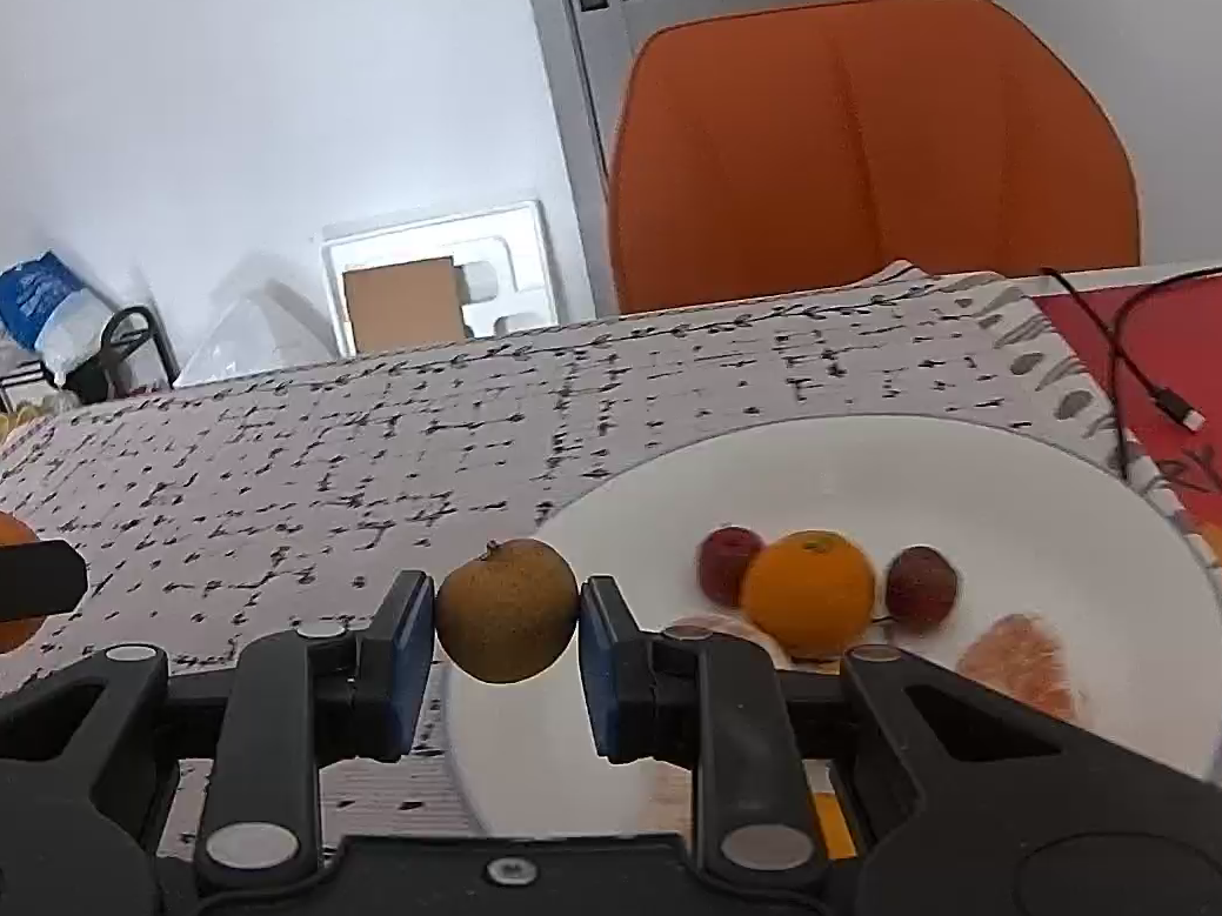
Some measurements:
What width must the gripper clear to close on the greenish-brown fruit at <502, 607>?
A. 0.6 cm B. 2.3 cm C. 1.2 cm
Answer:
B
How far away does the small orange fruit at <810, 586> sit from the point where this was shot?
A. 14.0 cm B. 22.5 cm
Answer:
B
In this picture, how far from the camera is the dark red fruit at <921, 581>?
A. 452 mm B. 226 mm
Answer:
B
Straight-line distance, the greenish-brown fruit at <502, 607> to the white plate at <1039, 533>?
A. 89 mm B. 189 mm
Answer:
B
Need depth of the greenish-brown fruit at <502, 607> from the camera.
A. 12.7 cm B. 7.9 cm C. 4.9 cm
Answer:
A
